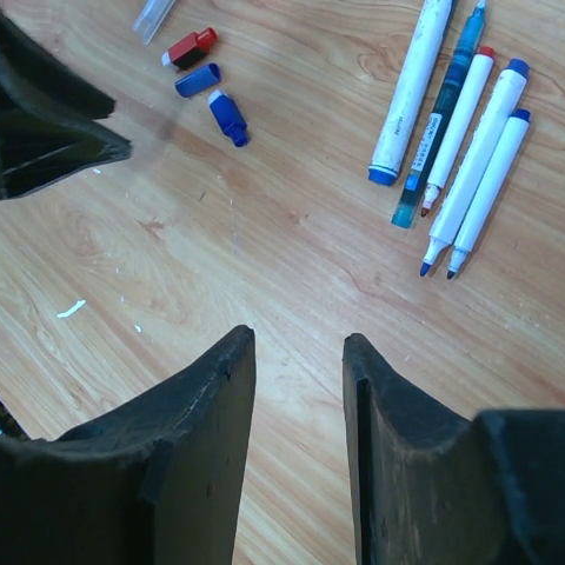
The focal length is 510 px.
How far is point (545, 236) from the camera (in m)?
0.237
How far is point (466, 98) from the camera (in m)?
0.248
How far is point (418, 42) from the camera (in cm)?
25.6
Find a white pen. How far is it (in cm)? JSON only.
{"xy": [514, 132], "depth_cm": 23.6}
